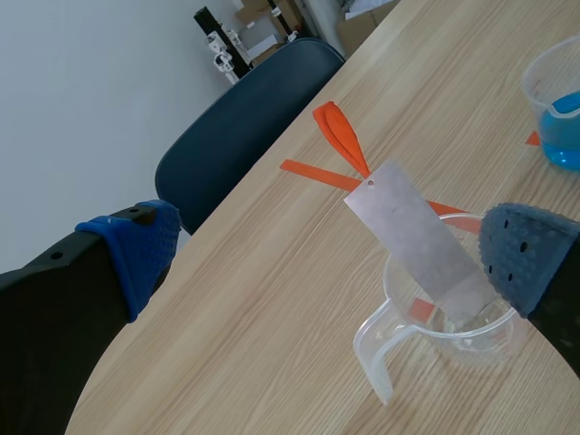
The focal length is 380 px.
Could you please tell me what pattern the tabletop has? A light wood grain
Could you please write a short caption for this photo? A robotic gripper reaches toward a flat metallic strip resting in a clear plastic beaker.
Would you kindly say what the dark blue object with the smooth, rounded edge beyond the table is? It appears to be the back of a chair.
Distance of the strip at x=420, y=238 from the lens? I need it in millimeters. No need to be exact. Answer in a sentence. The distance between the lens and the strip at x=420, y=238 is 276 millimetres.
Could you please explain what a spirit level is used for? A spirit level is used to check whether a surface is perfectly horizontal or vertical.
